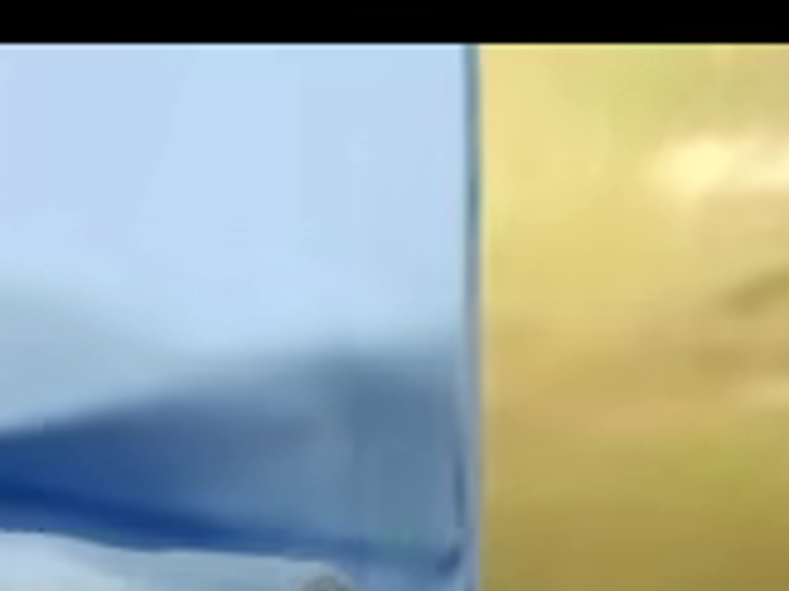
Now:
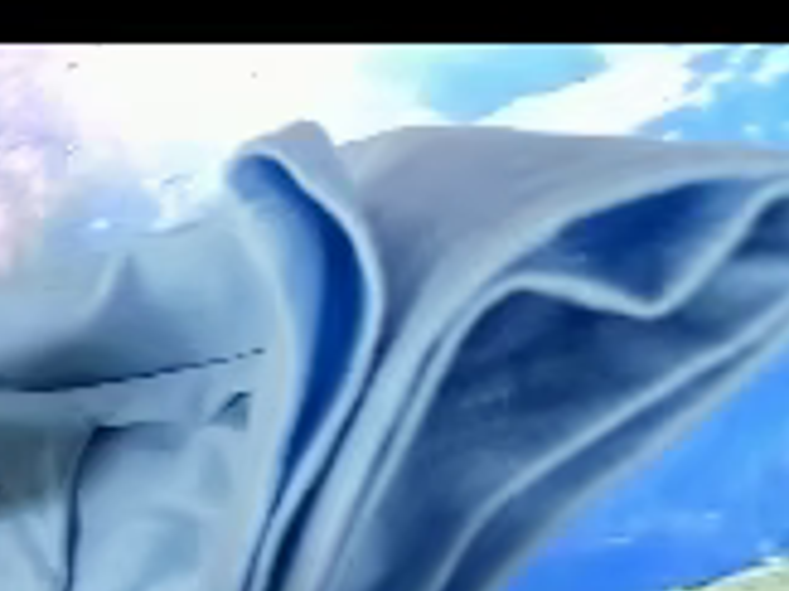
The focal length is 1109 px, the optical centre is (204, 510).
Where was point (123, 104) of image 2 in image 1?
out of view
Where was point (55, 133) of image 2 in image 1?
out of view
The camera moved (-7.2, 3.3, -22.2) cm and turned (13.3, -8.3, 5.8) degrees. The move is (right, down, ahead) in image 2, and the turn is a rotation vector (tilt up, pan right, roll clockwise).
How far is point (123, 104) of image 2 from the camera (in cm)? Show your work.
Match in image 1: out of view, so can't triangulate
Estimated depth ~ 47.0 cm
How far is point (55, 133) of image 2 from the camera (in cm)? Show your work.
Match in image 1: out of view, so can't triangulate
Estimated depth ~ 48.3 cm
